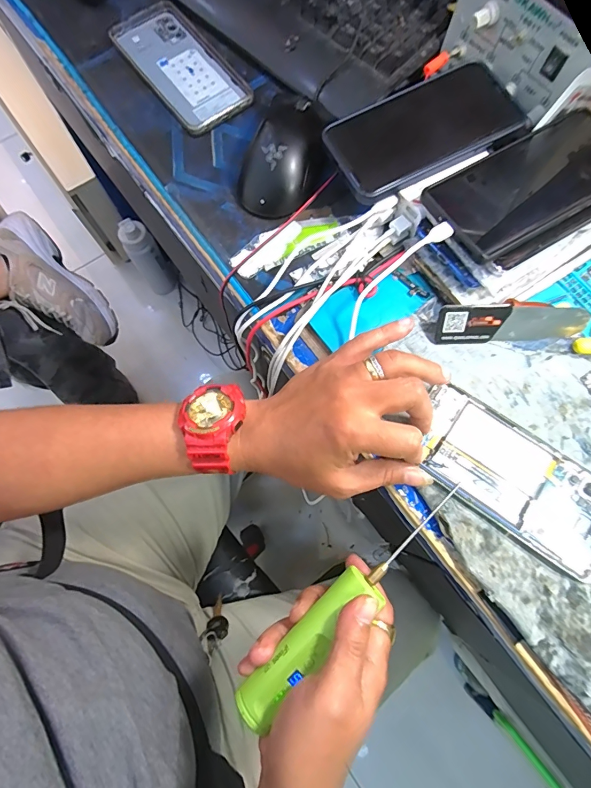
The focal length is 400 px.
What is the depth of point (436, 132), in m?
0.33
